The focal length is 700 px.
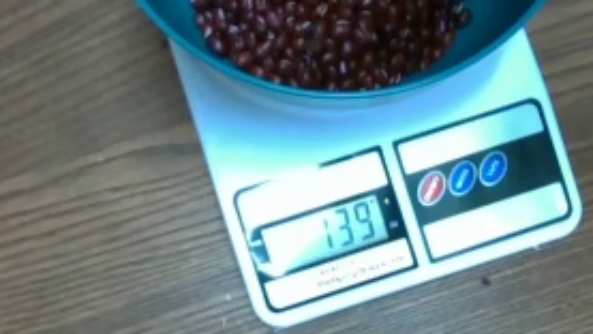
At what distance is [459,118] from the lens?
0.306m

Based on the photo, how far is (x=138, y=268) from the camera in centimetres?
31.9

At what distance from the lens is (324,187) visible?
304mm

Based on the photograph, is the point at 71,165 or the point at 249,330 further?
the point at 71,165

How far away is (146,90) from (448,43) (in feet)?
0.466

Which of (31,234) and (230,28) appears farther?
(31,234)

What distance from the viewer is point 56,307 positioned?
0.317 metres

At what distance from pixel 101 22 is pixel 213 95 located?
0.076m

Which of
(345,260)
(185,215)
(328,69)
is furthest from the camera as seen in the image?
(185,215)

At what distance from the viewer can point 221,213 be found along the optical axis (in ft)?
1.061

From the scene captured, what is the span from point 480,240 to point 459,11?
97mm

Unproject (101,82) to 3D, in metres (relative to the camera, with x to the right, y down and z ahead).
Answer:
(-0.091, -0.039, 0.340)

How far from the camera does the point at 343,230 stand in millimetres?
301

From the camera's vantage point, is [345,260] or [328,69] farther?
[345,260]

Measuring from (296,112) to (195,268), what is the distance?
84 millimetres

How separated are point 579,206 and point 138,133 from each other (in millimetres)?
204

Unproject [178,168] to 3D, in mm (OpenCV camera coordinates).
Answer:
(-54, 1, 329)

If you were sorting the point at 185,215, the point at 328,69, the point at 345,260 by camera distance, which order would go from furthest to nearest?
the point at 185,215
the point at 345,260
the point at 328,69

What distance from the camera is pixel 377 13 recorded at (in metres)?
0.282

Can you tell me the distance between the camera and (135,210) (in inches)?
12.82

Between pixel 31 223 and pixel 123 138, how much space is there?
0.058m

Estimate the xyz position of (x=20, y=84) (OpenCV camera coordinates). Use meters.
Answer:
(-0.129, -0.038, 0.342)

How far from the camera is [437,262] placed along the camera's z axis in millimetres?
299
